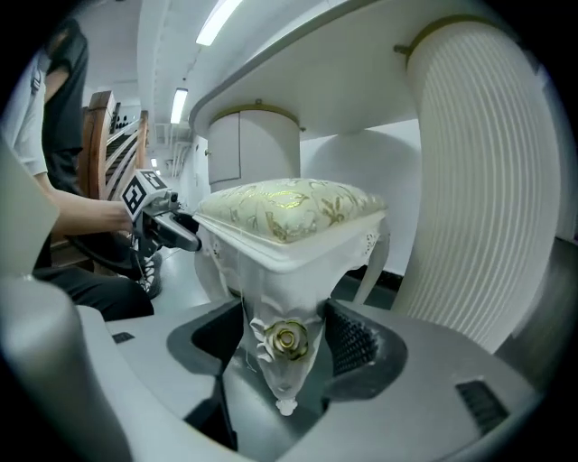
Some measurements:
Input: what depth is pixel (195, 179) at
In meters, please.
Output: 2.916 meters
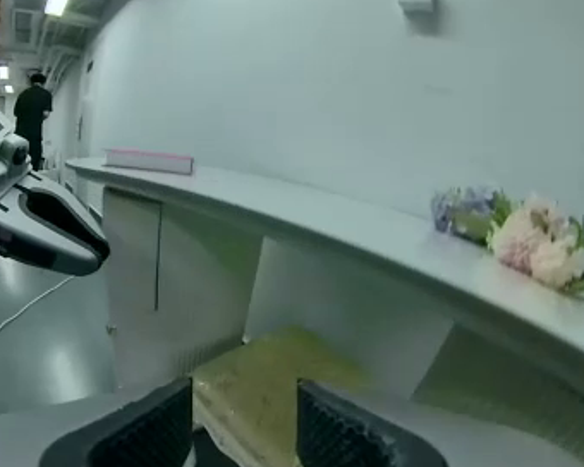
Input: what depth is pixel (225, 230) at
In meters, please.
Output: 0.473 meters
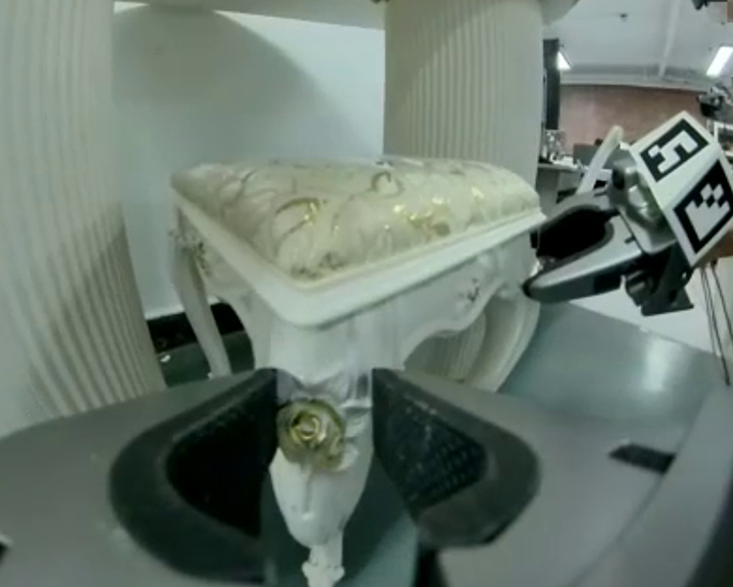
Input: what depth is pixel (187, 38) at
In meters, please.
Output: 0.324 meters
